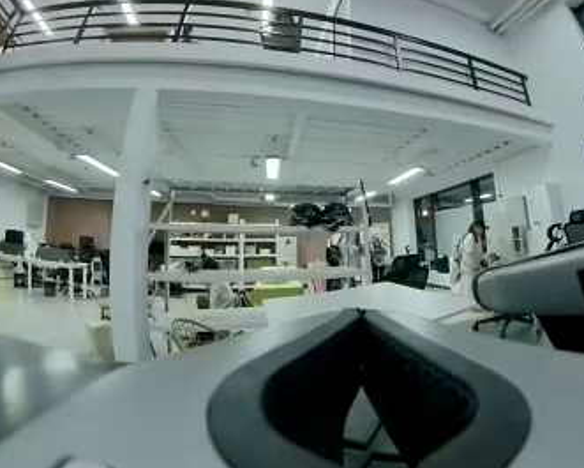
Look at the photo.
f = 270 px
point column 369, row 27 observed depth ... 2.42m.
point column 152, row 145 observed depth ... 2.16m.
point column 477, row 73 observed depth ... 2.69m.
